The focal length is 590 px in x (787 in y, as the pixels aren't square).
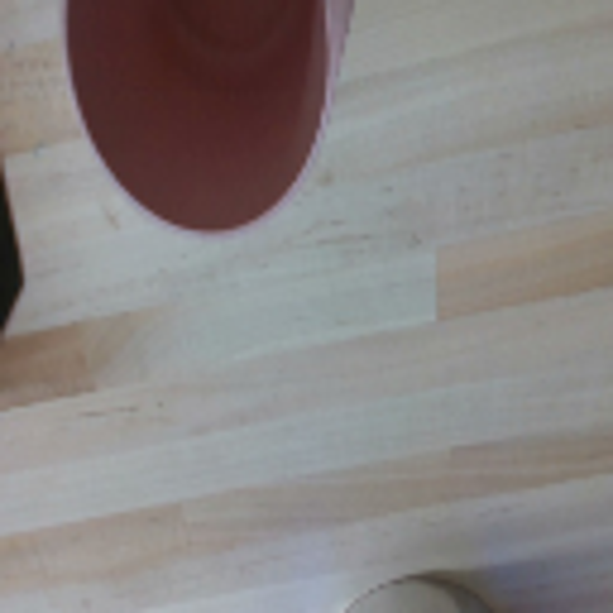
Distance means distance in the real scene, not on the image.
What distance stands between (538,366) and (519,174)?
91 millimetres

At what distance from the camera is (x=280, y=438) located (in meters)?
0.352

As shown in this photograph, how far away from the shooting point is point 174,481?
1.191ft

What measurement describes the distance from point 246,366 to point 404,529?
0.458 feet

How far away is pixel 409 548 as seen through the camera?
393 millimetres

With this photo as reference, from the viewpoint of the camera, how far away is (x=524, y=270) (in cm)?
31.2

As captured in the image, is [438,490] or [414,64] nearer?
[414,64]

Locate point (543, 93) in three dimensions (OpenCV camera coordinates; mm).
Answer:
(109, -73, 276)

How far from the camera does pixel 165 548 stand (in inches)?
15.17

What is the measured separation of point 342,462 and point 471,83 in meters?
0.181

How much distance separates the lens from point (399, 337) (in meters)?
0.327

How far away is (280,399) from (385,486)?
0.273 feet

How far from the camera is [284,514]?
377mm

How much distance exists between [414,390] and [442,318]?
0.127 feet

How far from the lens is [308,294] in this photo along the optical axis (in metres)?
0.314

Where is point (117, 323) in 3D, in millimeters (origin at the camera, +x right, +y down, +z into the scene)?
(-101, 7, 317)

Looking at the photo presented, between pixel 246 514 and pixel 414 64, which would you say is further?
pixel 246 514

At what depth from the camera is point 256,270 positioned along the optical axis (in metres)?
0.307

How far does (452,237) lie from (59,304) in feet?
0.674

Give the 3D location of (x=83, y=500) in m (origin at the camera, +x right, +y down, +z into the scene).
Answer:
(-0.137, 0.090, 0.366)
